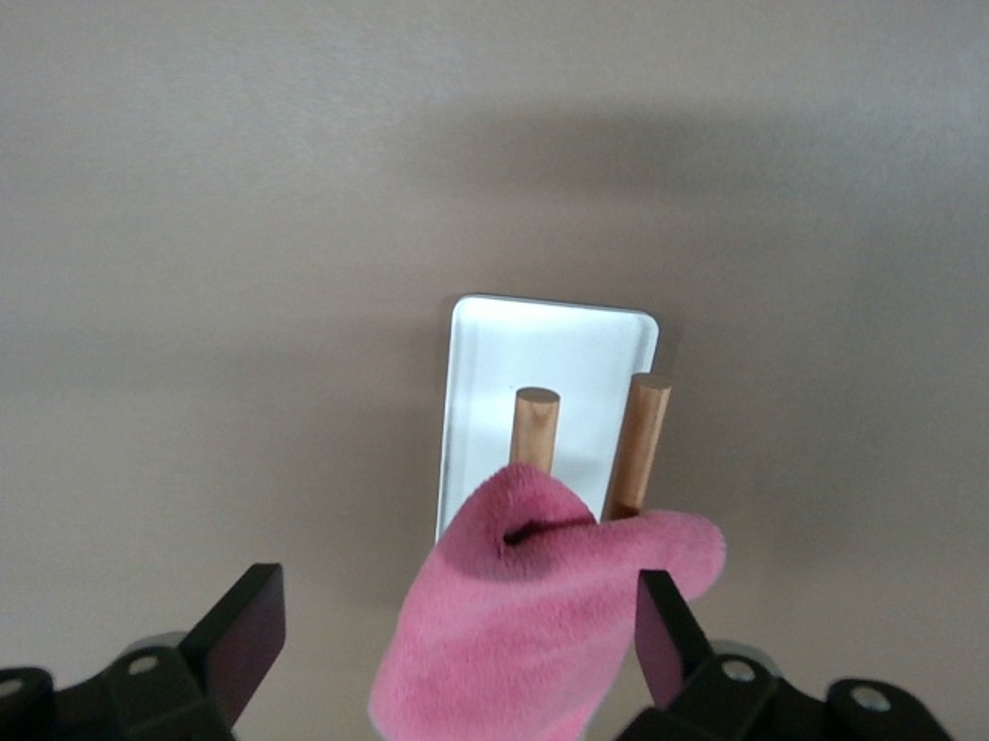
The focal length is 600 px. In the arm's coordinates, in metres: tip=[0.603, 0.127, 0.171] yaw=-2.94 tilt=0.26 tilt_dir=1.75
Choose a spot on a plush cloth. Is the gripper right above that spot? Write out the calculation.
Plush cloth: at (506, 652)
Where the gripper would land: (465, 565)
Gap right in the image ≈ 0.011 m
Gap up in the image ≈ -0.045 m
Image right, in the arm's axes = (cos(yaw), sin(yaw)) = (cos(-2.94), sin(-2.94)) = (-0.980, -0.200)
Image up, in the arm's axes = (-sin(yaw), cos(yaw)) = (0.200, -0.980)
Move = gap right × image right + gap up × image up = 0.011 × (-0.980, -0.200) + (-0.045) × (0.200, -0.980) = (-0.020, 0.042) m
Target = tip + move = (0.603, 0.127) + (-0.020, 0.042) = (0.583, 0.169) m
Distance to move = √((-0.020)² + 0.042²) = 0.047 m
Lined up (within 0.02 m)? 0.047 ≥ 0.02, so no
